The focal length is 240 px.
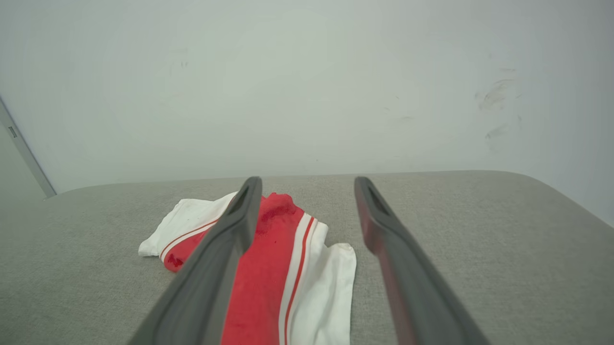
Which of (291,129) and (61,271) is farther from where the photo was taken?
(291,129)

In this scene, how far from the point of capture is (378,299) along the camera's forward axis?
0.218 meters

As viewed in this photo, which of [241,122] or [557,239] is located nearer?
[557,239]

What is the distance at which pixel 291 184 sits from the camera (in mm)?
451

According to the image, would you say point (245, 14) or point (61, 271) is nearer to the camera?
point (61, 271)

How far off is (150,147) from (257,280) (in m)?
0.694

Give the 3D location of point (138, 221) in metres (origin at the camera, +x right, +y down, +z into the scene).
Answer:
(-0.274, 0.085, 0.374)

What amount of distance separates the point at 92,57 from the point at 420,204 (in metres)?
0.878

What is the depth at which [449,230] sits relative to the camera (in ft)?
0.949

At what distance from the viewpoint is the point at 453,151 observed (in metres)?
0.574

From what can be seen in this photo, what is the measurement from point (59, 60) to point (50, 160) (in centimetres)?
38.8

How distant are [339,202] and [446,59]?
40.4cm

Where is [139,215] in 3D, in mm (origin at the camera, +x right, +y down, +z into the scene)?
(-287, 79, 395)

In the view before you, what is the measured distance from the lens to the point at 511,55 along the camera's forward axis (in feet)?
1.548

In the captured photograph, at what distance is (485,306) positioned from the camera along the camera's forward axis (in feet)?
0.660

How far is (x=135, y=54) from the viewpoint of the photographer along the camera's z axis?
0.590m

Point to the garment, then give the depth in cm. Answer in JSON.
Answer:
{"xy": [278, 268], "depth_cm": 19.3}

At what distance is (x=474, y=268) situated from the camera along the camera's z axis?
0.780ft
